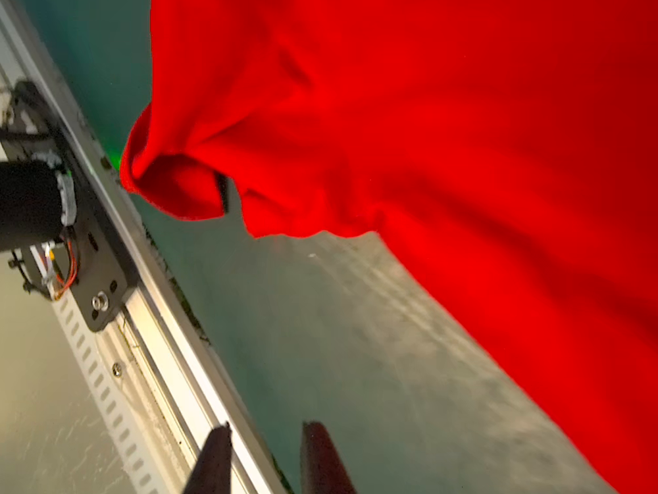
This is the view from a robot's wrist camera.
Estimate the distance between the camera and the red cloth @ (514, 105).
A) 0.17 m B) 0.26 m
Answer:
A
Determine whether the spot at pixel (276, 487) or the spot at pixel (646, 257) is closer to the camera.
A) the spot at pixel (646, 257) B) the spot at pixel (276, 487)
Answer:
A
Say which is more distant from the camera: the spot at pixel (637, 49) or the spot at pixel (187, 167).
A) the spot at pixel (637, 49) B) the spot at pixel (187, 167)
Answer:
B
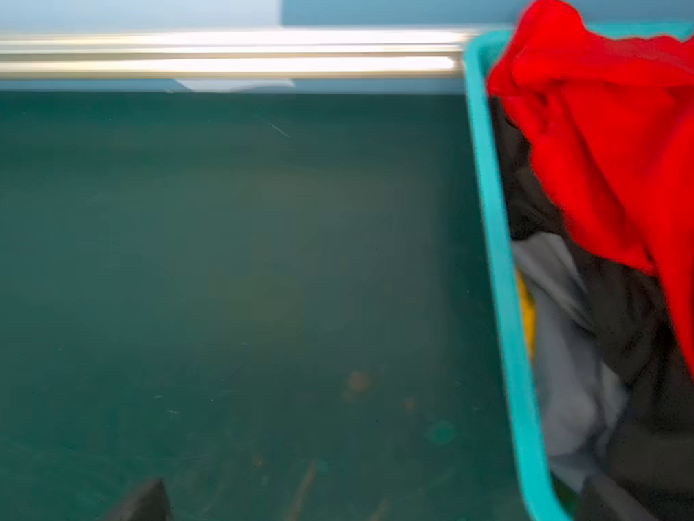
Estimate the distance between the camera and the spot at pixel (33, 103).
A) 0.52 m B) 1.09 m
Answer:
A
Determine whether the spot at pixel (122, 56) or the spot at pixel (645, 248) is closer to the camera.
A) the spot at pixel (645, 248) B) the spot at pixel (122, 56)
Answer:
A
Say which is more distant from the camera: the spot at pixel (146, 517) or the spot at pixel (437, 303).
A) the spot at pixel (437, 303) B) the spot at pixel (146, 517)
Answer:
A
